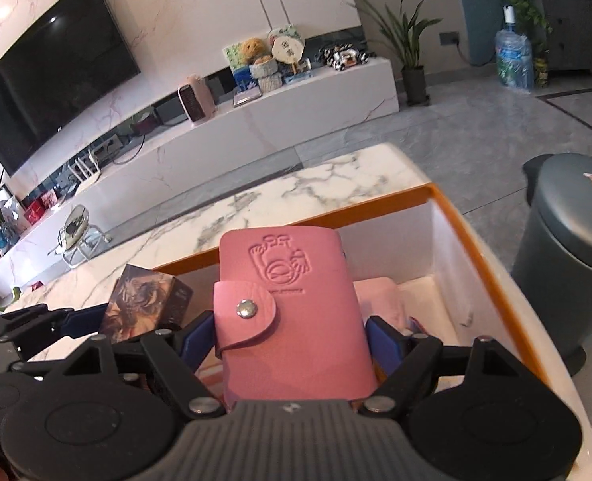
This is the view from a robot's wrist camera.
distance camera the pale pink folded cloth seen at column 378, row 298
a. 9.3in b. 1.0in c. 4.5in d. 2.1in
a.
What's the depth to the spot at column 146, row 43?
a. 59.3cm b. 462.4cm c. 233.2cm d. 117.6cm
d.
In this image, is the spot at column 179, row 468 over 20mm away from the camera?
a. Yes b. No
a.
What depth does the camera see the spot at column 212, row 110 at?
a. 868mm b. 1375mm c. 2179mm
b.
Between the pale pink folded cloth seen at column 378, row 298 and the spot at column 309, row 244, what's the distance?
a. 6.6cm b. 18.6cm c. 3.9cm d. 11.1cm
d.
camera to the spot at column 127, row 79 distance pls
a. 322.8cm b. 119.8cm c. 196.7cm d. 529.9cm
b.
